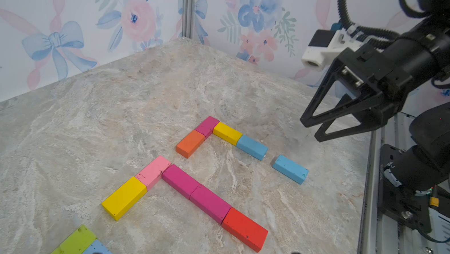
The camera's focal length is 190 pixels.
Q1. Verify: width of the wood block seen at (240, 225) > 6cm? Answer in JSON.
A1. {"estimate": false}

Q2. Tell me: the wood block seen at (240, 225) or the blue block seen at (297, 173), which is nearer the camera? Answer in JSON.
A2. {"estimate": "wood block"}

